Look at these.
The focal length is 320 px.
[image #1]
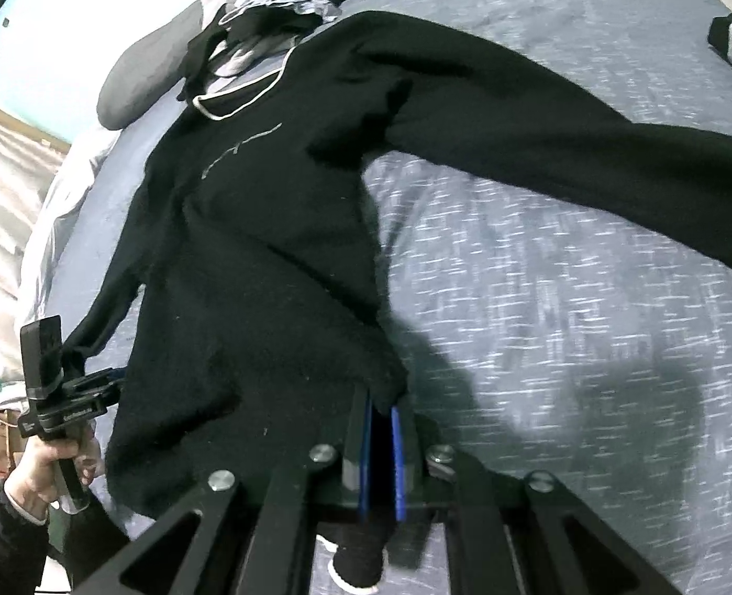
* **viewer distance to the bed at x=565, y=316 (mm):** 125
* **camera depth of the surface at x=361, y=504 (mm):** 64
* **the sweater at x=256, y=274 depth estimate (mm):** 192
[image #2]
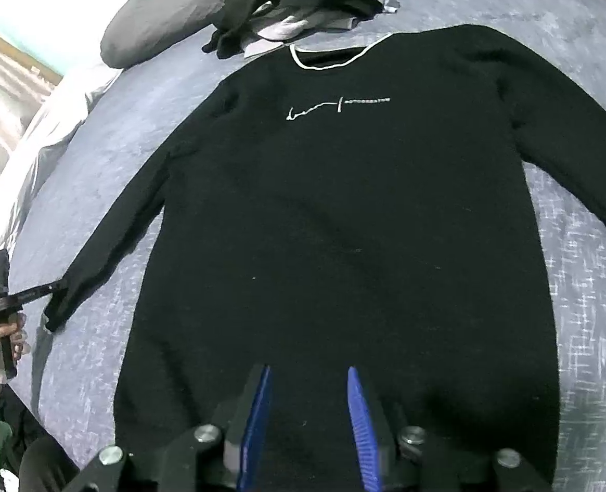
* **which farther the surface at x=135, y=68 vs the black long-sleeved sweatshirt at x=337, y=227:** surface at x=135, y=68
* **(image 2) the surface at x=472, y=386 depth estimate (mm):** 170
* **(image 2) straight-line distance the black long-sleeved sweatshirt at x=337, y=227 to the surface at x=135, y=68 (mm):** 1177
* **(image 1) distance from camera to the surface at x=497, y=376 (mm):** 131
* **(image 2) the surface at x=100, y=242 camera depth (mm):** 437
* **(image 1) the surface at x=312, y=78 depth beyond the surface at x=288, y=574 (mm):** 247
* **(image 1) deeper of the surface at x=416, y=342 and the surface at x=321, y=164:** surface at x=321, y=164
